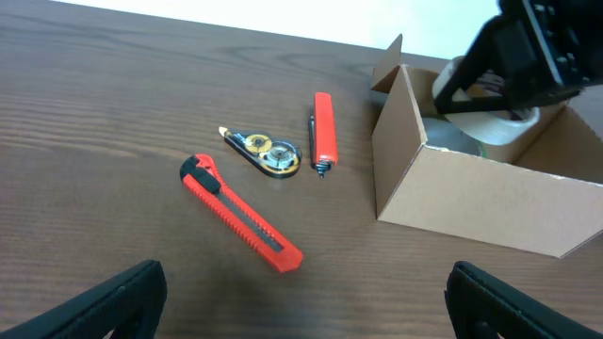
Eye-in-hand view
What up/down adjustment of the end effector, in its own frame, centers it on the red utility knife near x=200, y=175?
5.4 cm down
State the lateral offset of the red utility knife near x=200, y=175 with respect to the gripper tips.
9.4 cm to the left
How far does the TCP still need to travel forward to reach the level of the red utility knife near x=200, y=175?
17.6 cm
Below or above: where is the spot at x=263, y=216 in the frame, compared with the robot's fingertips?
above
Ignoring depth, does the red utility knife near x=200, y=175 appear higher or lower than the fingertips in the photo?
higher
